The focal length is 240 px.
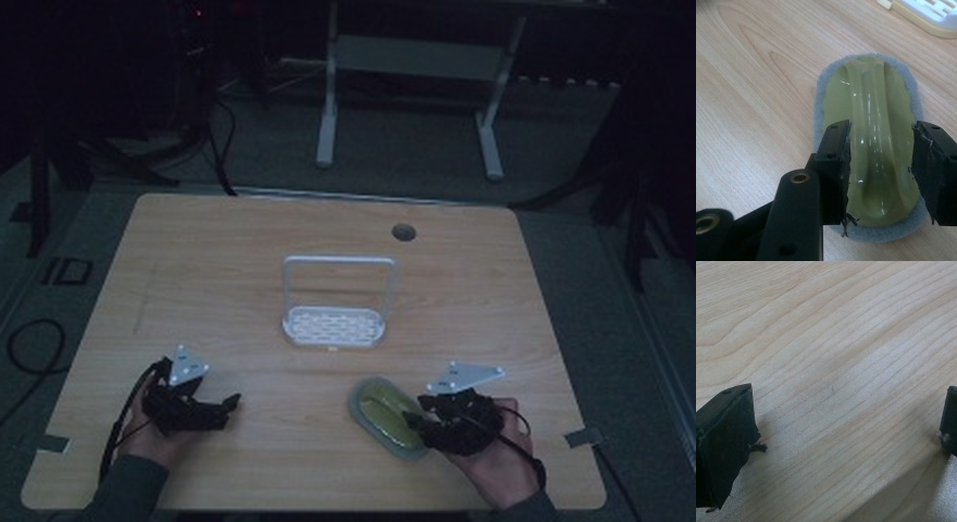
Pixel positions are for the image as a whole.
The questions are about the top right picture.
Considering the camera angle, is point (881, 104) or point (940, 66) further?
point (940, 66)

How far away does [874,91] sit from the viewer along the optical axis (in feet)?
0.489

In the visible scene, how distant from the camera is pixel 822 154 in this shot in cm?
7.9

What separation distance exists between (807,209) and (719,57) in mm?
218

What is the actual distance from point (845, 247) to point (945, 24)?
19.8cm

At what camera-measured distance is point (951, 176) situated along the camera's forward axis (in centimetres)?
6.9

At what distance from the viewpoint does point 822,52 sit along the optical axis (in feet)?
0.721

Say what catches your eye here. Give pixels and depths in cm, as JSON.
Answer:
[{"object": "scrubber", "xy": [871, 135], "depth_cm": 14.0}]

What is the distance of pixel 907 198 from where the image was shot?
0.131m

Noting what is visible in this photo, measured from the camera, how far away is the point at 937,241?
0.149 m

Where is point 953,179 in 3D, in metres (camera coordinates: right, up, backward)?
(0.039, -0.015, -0.069)

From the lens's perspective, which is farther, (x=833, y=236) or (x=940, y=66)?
(x=940, y=66)

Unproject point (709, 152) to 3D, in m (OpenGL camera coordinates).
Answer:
(-0.091, -0.018, -0.200)

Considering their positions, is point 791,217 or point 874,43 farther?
point 874,43

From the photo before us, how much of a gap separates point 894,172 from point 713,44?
212mm

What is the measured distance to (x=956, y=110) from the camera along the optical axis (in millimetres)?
181

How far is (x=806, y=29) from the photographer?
0.765 ft

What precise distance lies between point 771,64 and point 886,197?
0.158 metres
